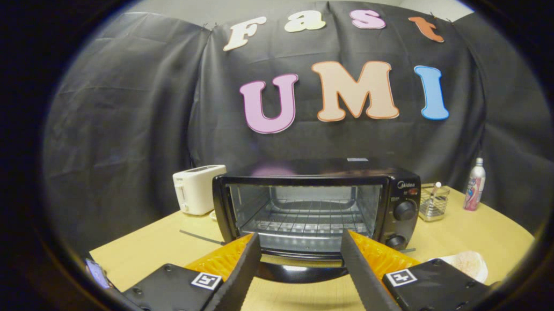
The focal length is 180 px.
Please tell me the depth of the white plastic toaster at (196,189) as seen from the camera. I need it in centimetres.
52.4
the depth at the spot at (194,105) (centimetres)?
95.6
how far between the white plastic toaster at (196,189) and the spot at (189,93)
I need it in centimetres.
76.0
